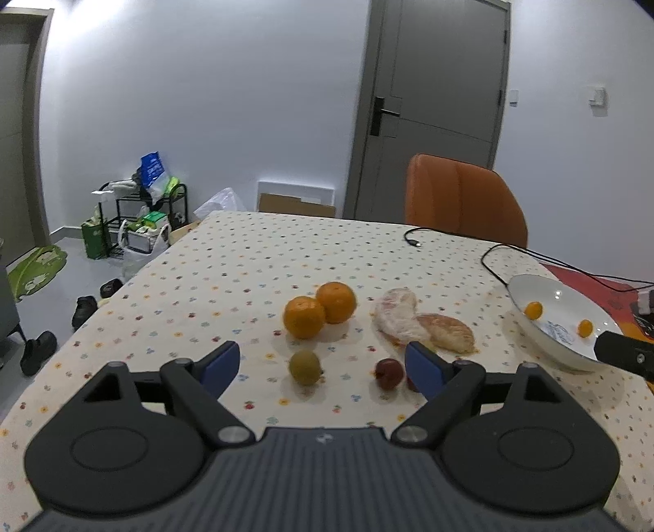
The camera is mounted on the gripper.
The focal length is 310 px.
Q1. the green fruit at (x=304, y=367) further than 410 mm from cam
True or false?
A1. false

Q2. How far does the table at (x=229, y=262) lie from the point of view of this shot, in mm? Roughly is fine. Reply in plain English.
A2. The estimated depth of the table at (x=229, y=262) from the camera is 391 mm.

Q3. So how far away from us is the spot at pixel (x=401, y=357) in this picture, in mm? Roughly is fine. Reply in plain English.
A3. Seen from the camera, the spot at pixel (x=401, y=357) lies at a depth of 267 mm.

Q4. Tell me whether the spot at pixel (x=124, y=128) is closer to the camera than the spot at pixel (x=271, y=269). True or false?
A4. false

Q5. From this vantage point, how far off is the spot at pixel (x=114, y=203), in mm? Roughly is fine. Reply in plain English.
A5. The range from the camera to the spot at pixel (x=114, y=203) is 1722 mm.

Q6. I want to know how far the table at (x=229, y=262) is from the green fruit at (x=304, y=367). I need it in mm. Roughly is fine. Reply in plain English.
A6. The green fruit at (x=304, y=367) lies at a distance from the table at (x=229, y=262) of about 221 mm.

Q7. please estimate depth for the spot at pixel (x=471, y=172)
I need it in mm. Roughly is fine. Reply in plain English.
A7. Along the camera's viewing axis, the spot at pixel (x=471, y=172) is 772 mm out.

